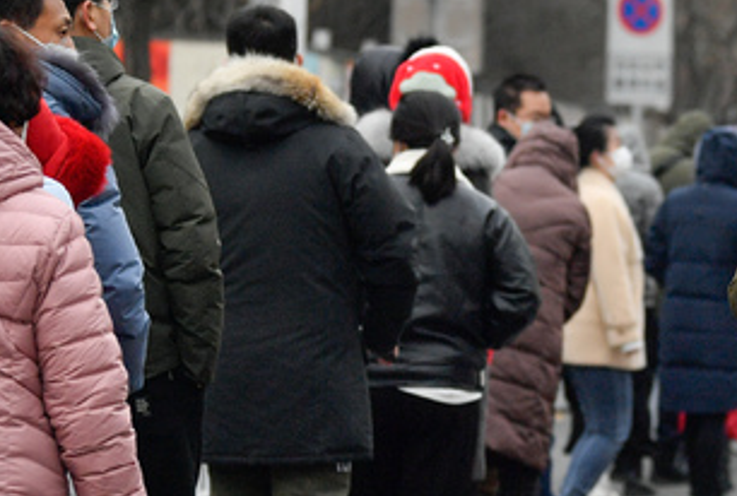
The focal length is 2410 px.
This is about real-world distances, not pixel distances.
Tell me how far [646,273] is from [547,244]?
3.24 m

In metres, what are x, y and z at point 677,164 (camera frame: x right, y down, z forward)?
(1.89, -0.51, 14.81)

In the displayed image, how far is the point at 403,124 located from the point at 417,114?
73 millimetres

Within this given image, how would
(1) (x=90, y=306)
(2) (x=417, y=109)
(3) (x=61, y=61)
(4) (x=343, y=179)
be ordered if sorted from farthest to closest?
(2) (x=417, y=109) → (4) (x=343, y=179) → (3) (x=61, y=61) → (1) (x=90, y=306)

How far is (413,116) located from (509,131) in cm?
250

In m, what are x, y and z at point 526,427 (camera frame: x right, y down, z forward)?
(0.62, 0.70, 9.41)

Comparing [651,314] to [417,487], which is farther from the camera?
[651,314]

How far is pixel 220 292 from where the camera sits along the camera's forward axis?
227 inches

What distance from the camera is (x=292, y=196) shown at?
21.6 ft

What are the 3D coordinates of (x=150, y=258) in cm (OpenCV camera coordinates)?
(-52, 3, 578)

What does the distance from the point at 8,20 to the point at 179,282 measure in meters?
0.93

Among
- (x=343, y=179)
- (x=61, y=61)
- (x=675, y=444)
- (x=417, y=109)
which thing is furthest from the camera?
(x=675, y=444)

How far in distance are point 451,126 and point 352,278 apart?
53.1 inches

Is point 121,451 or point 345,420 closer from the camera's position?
point 121,451

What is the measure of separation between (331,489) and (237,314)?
574 mm

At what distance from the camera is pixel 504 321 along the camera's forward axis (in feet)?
25.4

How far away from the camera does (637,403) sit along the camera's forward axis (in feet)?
43.7

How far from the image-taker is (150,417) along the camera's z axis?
575 centimetres

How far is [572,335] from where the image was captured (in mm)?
11418

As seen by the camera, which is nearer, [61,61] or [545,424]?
[61,61]

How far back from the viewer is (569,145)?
32.4 ft

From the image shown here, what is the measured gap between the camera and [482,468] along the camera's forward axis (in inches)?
340

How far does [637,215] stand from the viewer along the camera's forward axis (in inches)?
533
